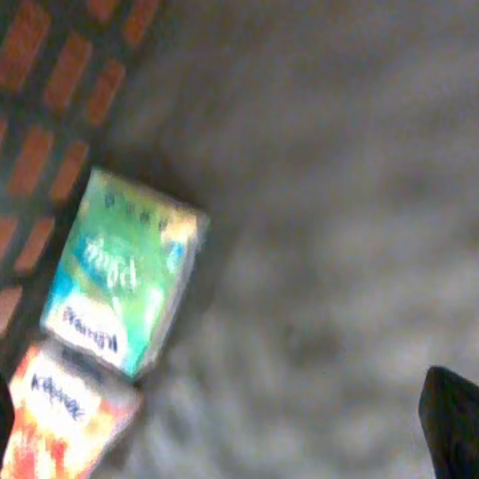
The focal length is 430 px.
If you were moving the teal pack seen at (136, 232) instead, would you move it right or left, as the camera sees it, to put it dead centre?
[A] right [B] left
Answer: [A] right
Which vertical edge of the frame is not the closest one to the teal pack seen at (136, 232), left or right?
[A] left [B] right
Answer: [B] right
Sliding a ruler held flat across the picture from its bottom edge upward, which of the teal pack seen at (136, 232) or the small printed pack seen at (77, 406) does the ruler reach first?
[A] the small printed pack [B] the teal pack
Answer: [A] the small printed pack
